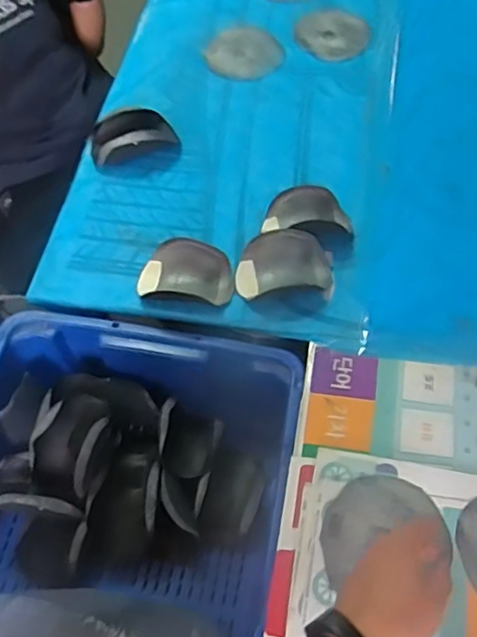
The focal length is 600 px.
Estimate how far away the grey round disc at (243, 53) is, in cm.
112.8
